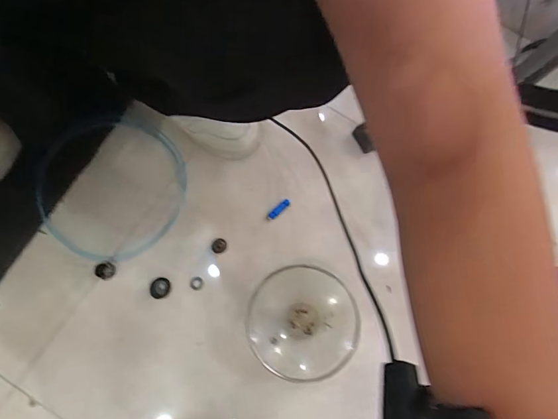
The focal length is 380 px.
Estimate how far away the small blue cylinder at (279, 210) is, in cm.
57.7
